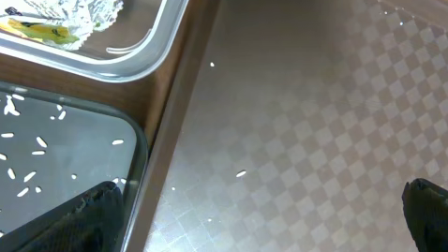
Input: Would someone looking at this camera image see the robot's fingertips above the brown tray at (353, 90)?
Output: no
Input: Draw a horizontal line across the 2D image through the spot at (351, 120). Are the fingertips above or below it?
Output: below
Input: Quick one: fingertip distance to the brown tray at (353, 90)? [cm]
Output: 16.3
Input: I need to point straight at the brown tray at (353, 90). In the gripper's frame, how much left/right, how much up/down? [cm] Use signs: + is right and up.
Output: [7.3, -3.3]
